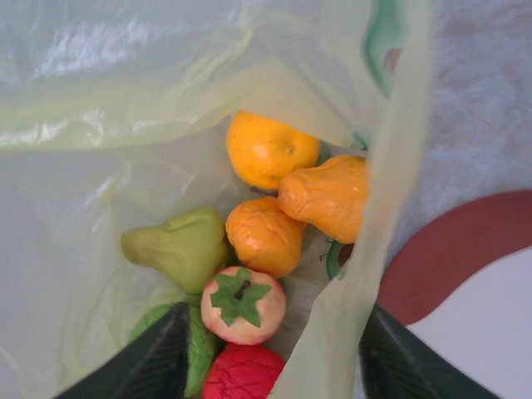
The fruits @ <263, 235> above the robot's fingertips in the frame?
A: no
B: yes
B
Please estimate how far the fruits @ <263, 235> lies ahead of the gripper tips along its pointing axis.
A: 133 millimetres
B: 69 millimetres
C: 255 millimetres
A
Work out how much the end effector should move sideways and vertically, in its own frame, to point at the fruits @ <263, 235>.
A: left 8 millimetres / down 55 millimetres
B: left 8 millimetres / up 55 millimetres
A
